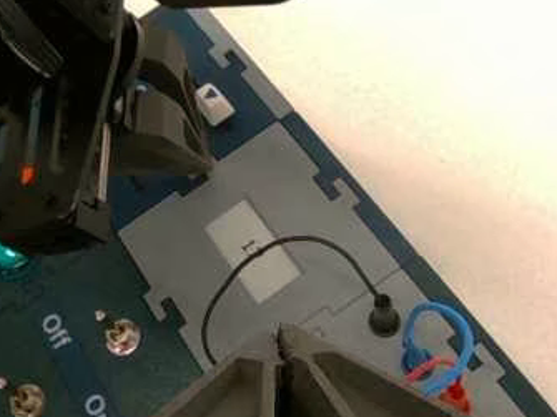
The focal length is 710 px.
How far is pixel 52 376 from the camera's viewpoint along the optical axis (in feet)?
1.063

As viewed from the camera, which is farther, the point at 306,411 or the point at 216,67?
the point at 216,67

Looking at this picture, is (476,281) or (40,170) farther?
(476,281)

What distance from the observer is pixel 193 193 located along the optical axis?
13.88 inches

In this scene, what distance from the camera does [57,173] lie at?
23.0cm

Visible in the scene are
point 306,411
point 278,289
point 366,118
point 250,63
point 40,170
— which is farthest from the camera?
point 366,118

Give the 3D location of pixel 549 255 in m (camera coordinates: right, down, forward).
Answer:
(0.148, 0.026, 0.397)

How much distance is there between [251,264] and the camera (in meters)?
0.332

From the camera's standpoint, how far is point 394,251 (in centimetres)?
32.3

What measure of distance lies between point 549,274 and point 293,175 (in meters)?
0.156

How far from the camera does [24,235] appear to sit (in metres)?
0.229

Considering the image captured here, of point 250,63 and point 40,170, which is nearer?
point 40,170

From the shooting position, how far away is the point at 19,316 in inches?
13.38

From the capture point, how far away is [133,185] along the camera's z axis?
36.0cm

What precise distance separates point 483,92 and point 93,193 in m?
0.287

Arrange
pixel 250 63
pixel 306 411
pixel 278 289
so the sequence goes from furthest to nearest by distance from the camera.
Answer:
pixel 250 63, pixel 278 289, pixel 306 411

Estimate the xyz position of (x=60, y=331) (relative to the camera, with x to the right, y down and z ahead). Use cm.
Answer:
(-10.5, 6.0, 33.3)

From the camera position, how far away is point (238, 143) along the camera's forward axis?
0.359 metres

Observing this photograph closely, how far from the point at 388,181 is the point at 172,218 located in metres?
0.146

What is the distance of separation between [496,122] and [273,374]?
359mm

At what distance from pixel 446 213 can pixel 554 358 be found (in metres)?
0.098

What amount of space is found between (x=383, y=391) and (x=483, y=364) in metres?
0.209

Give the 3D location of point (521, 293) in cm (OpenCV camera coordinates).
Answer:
(13.1, 4.7, 39.2)
